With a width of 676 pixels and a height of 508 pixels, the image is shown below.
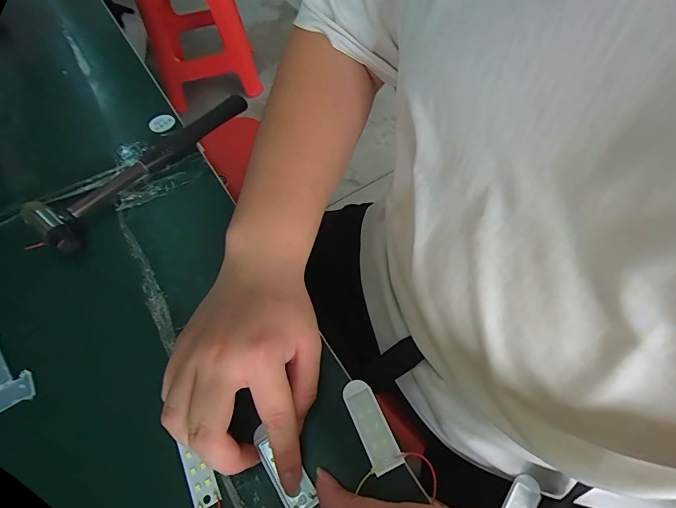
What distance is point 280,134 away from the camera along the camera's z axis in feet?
0.996

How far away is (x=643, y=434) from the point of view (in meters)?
0.199

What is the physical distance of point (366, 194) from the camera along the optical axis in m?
0.512

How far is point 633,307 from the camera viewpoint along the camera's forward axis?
163 mm

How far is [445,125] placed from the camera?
0.704ft

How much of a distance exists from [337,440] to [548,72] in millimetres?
237

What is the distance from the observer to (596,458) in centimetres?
23.4

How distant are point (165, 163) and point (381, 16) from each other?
24.2cm

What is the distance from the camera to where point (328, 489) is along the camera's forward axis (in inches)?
8.68

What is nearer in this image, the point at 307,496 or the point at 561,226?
the point at 561,226

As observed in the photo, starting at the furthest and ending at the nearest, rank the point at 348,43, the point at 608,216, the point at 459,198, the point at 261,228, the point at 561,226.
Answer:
the point at 348,43 → the point at 261,228 → the point at 459,198 → the point at 561,226 → the point at 608,216

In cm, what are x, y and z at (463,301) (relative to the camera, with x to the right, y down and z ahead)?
(7.8, 3.0, 23.5)

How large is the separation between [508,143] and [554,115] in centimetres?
2.6

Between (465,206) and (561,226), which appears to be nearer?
(561,226)

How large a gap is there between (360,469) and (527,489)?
0.146 m

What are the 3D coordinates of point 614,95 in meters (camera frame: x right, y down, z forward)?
(0.105, -0.060, 0.142)

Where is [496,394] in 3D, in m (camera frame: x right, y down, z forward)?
(0.100, 0.089, 0.236)

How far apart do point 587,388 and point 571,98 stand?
0.469 feet

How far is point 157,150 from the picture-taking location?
365mm

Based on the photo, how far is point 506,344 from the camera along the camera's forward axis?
218 mm

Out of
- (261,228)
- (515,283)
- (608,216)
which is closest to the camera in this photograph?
(608,216)

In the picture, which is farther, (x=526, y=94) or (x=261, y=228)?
(x=261, y=228)

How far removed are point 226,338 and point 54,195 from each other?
0.267 metres
